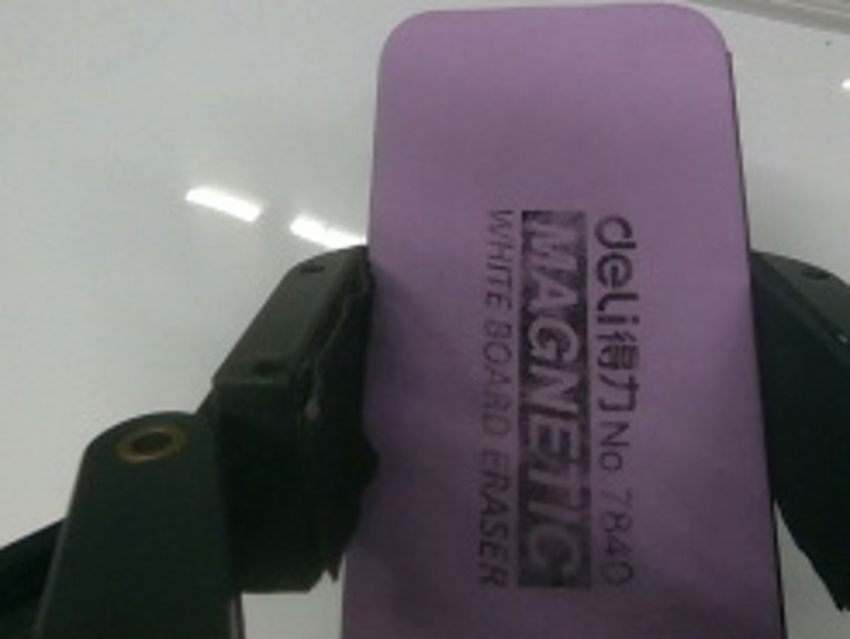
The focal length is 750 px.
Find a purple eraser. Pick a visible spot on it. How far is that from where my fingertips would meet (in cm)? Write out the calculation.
Where the fingertips would meet: at (538, 312), depth ≈ 11.2 cm
Purple eraser: at (564, 547), depth ≈ 7.9 cm
Ahead = object depth - fingertip depth = 7.9 - 11.2 = -3.3 cm
Right of the fingertips ≈ 0.0 cm
Down from the fingertips ≈ 2.3 cm
Straight-line distance = √(ahead² + right² + down²) = √((-3.3)² + 0.0² + 2.3²) = 4.0 cm
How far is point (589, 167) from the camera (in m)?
0.089
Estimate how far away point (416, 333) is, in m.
0.087
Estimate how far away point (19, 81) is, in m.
0.206
